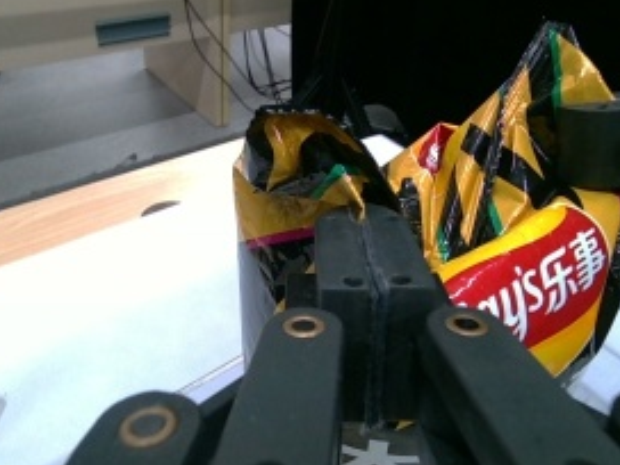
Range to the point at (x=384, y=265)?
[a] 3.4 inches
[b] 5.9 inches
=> a
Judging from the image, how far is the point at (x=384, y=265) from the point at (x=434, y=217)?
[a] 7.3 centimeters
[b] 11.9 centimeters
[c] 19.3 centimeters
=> a
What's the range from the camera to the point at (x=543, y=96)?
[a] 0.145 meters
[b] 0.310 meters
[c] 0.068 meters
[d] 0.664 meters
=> a
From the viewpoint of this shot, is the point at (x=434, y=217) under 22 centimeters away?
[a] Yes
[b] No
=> a
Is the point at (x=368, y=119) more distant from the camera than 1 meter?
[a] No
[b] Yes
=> b
